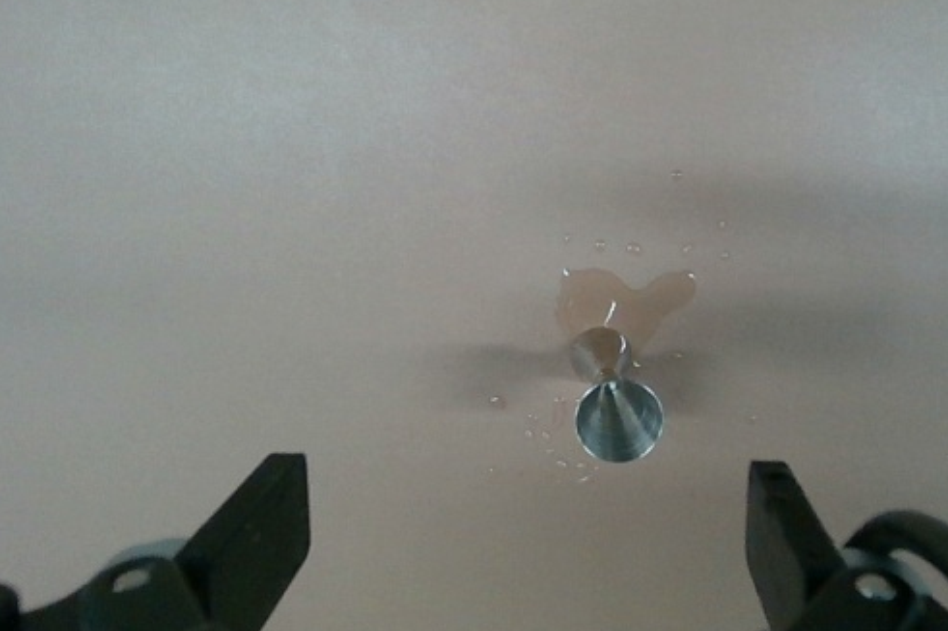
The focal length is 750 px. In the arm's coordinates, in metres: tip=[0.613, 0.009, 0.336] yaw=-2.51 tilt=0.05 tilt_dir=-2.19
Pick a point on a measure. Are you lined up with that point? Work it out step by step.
Measure: at (614, 398)
Spot straight below the gripper: (536, 270)
Error right in the picture ≈ 0.042 m
Error up in the picture ≈ -0.057 m
Picture right, in the arm's axes = (cos(yaw), sin(yaw)) = (cos(-2.51), sin(-2.51)) = (-0.807, -0.590)
Picture up, in the arm's axes = (-sin(yaw), cos(yaw)) = (0.590, -0.807)
Move = error right · picture right + error up · picture up = 0.042 · (-0.807, -0.590) + (-0.057) · (0.590, -0.807) = (-0.068, 0.021) m
Target = tip + move = (0.613, 0.009) + (-0.068, 0.021) = (0.545, 0.030) m
Distance to move = √((-0.068)² + 0.021²) = 0.071 m
Lined up (within 0.02 m)? 0.071 ≥ 0.02, so no
